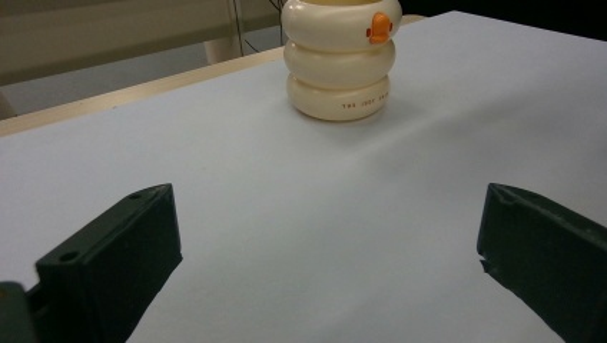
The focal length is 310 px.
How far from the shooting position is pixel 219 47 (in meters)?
1.64

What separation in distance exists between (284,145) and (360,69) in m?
0.09

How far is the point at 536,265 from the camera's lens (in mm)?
72

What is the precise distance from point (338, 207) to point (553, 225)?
15.6cm

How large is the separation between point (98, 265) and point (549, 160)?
0.31m

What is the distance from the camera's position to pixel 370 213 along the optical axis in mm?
215

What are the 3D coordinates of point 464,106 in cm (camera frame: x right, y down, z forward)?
(17.0, -6.9, 32.7)

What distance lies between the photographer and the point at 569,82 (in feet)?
1.19

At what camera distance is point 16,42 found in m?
1.22

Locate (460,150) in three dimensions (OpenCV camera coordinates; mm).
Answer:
(136, -18, 268)

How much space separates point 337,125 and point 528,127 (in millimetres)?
182

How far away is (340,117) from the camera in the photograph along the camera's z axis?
294 millimetres

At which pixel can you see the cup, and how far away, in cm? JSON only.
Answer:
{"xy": [338, 65], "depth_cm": 26.4}

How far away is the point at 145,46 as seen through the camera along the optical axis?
1447 mm

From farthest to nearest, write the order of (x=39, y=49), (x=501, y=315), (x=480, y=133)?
(x=39, y=49), (x=480, y=133), (x=501, y=315)

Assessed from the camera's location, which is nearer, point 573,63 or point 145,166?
point 145,166

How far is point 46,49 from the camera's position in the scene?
1.28 metres
